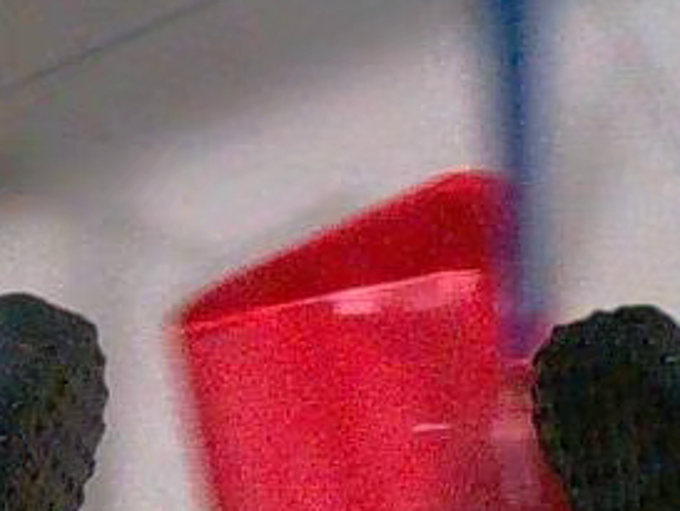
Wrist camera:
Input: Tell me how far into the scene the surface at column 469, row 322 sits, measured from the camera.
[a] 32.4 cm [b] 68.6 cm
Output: b
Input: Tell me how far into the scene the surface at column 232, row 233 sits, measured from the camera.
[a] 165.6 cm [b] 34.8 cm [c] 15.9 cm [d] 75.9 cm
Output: d
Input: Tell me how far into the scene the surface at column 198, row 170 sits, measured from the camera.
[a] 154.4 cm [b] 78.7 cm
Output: b
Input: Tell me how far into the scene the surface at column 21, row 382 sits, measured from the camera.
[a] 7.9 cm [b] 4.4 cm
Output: a
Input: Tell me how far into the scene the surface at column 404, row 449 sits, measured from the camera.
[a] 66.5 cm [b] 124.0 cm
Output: a
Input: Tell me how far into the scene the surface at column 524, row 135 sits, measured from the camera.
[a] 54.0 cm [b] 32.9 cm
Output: b
